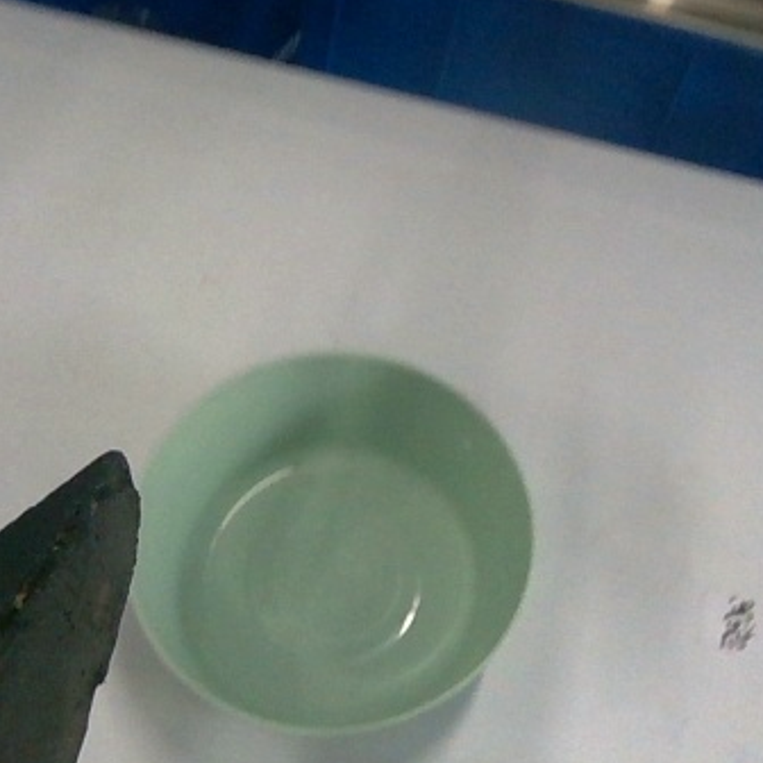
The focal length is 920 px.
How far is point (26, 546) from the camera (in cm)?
8.2
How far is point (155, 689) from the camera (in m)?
0.280
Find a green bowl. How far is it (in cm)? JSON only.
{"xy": [332, 541], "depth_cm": 31.8}
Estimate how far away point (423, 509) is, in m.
0.328
